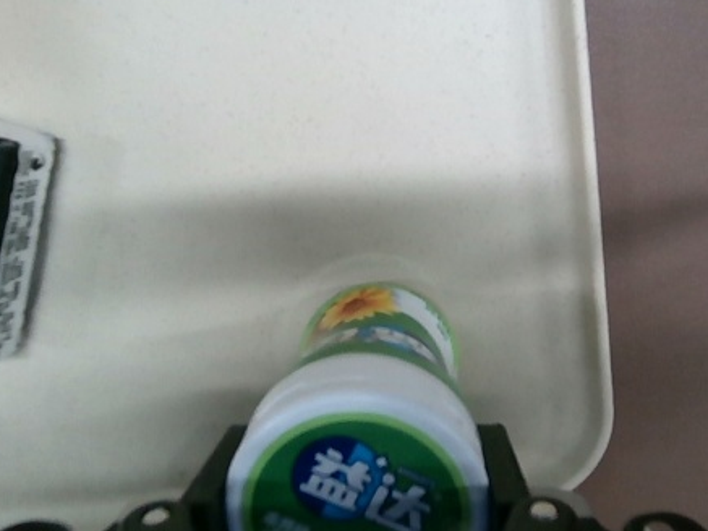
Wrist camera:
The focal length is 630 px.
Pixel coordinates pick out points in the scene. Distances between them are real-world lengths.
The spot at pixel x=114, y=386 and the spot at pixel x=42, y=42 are 114 mm apart.
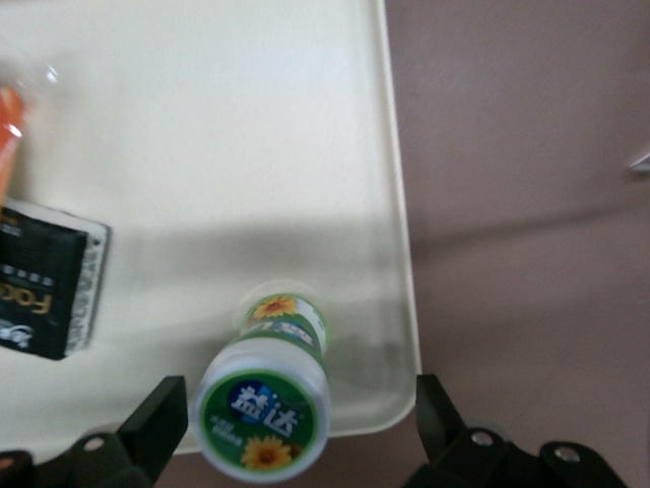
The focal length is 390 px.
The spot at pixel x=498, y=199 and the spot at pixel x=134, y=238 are 205 mm apart.
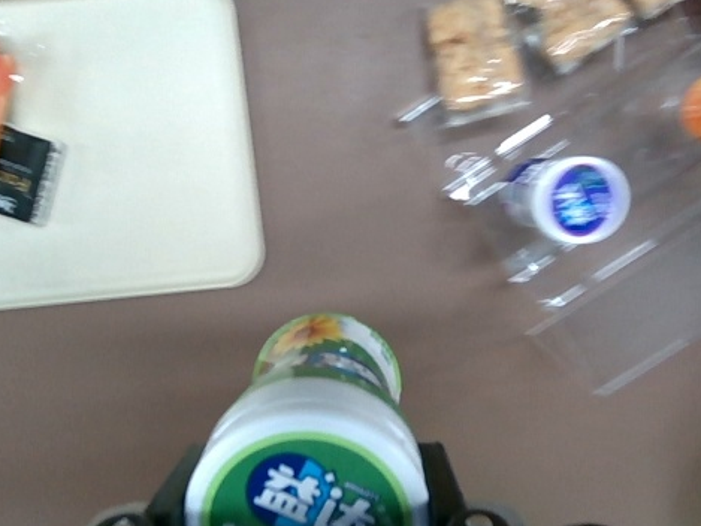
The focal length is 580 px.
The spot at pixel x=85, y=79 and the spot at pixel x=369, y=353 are 432 mm apart.
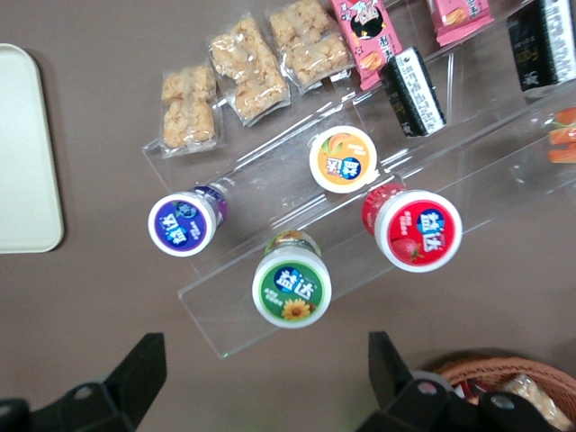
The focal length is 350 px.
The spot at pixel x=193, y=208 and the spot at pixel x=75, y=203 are 276 mm apart.
